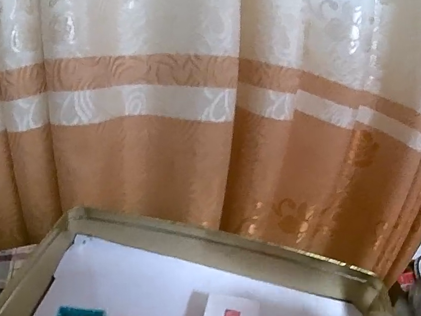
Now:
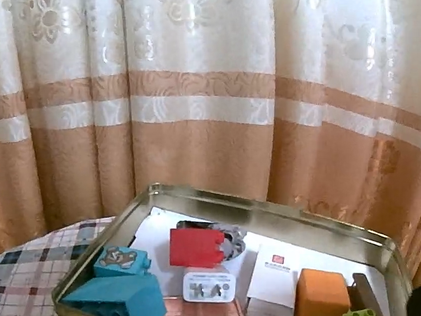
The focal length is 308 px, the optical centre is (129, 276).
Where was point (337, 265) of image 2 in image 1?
[307, 311]
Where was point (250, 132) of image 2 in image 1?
[202, 131]
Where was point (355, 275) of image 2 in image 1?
out of view
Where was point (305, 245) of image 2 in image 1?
[268, 279]
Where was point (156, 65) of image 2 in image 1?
[78, 50]
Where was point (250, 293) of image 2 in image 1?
out of view
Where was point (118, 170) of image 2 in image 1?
[37, 184]
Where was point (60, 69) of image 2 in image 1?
out of view
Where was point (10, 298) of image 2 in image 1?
out of view
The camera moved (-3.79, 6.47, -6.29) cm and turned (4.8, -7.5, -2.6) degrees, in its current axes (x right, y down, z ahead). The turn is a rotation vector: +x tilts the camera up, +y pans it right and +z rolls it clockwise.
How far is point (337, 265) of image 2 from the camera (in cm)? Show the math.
Match in image 1: (307, 311)
Lens distortion: too large to triangulate
Depth by eye ~ 27.6 cm
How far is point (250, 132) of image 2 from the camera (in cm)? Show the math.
Match in image 1: (202, 131)
Lens distortion: too large to triangulate
Depth by eye ~ 32.9 cm
